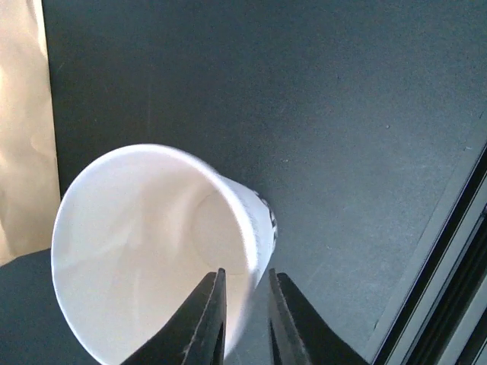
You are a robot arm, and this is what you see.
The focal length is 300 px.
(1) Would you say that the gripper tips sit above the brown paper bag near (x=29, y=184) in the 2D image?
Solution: no
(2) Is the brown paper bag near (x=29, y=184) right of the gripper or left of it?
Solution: left
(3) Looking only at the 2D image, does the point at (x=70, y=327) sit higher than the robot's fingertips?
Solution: no
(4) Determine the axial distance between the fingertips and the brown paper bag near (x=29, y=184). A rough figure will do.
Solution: 12 centimetres
